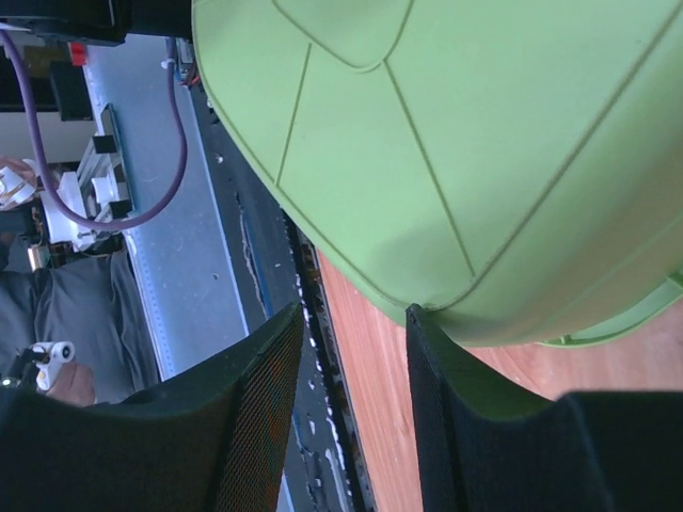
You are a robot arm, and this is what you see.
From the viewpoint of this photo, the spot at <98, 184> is 84.4 centimeters away.
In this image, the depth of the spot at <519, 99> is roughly 9.9 centimeters.
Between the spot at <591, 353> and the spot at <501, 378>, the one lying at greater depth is the spot at <591, 353>.
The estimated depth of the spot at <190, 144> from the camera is 48.9 centimeters.
